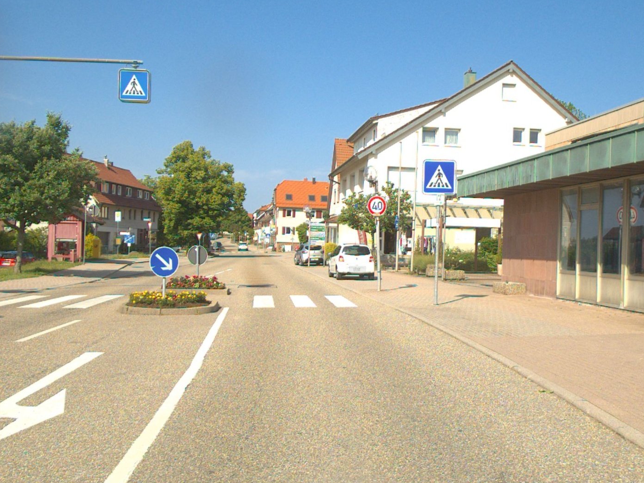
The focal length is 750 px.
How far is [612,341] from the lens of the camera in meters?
11.2

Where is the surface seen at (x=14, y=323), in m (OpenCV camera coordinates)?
(-5.77, 1.47, 14.29)

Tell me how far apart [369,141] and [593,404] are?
4529 centimetres

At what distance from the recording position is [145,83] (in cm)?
2058

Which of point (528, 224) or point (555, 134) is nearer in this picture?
point (528, 224)

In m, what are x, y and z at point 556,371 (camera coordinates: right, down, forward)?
(2.76, 1.46, 8.66)

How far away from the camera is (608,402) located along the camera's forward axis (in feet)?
22.8

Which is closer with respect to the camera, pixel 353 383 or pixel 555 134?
pixel 353 383

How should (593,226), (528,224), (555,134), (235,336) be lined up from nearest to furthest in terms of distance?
1. (235,336)
2. (593,226)
3. (528,224)
4. (555,134)

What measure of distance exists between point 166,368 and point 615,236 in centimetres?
1259

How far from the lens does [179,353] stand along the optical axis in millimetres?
10324

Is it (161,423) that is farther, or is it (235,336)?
(235,336)

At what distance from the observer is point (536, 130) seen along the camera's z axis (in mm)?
48304

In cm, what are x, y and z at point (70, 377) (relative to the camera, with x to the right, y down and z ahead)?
(-282, 145, 850)

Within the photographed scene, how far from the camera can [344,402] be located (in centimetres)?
715

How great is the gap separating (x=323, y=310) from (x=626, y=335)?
6.88m

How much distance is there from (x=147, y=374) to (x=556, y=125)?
4403cm

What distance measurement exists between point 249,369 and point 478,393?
2828mm

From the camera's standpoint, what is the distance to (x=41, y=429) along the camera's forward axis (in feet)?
20.2

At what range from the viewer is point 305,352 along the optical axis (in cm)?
1043

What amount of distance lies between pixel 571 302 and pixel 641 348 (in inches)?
322

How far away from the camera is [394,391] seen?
7.74m

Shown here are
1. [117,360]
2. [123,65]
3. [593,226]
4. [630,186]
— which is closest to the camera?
[117,360]
